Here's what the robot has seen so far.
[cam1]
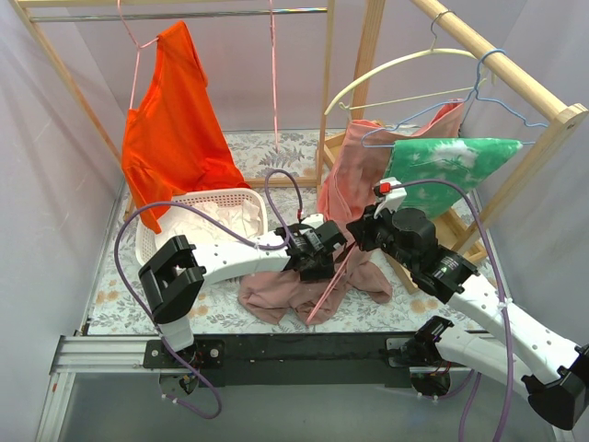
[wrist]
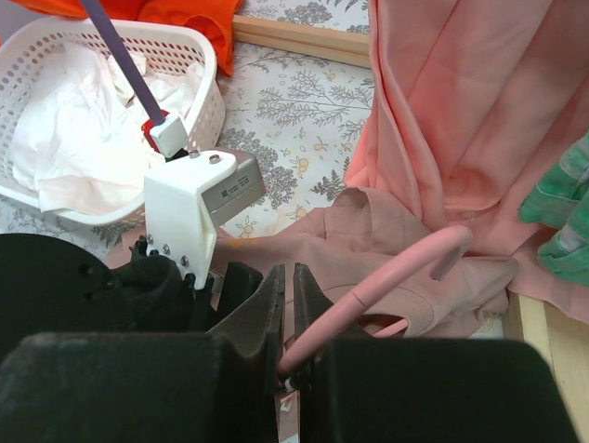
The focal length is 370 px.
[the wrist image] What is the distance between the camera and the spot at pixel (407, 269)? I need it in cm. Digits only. 6.8
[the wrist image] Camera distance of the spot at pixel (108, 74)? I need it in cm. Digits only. 45.3
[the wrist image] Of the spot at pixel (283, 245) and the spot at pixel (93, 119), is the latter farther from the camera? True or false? True.
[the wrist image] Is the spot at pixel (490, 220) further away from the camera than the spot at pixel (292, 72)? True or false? False.
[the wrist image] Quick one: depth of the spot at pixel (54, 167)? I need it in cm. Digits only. 42.9
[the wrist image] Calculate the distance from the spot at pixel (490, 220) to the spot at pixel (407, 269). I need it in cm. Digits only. 26.8
